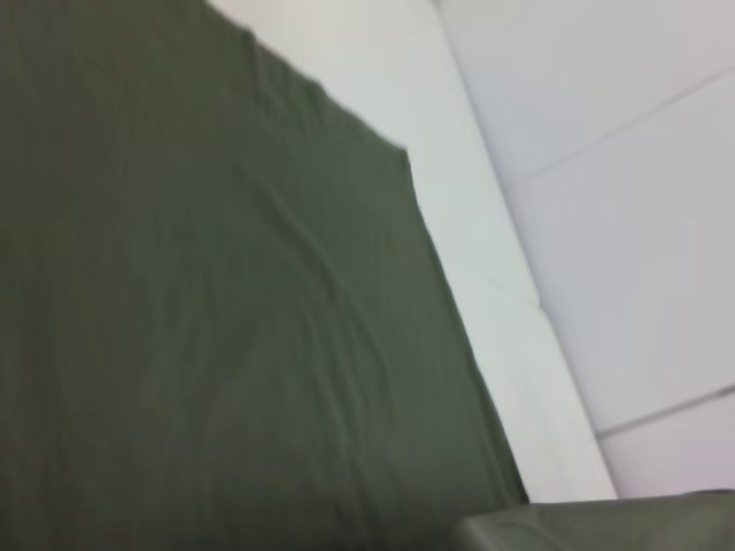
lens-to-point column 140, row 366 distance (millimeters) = 299
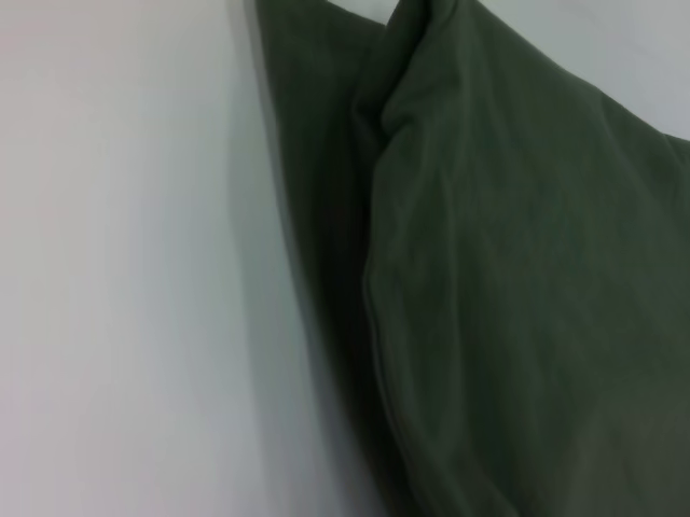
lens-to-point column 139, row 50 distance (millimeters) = 205
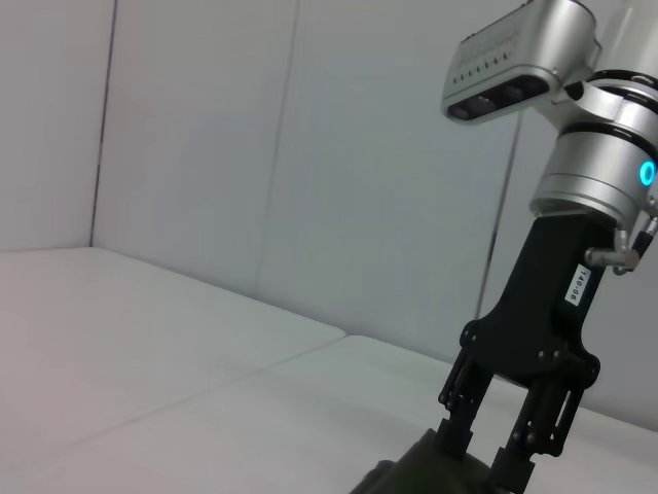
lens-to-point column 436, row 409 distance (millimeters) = 712
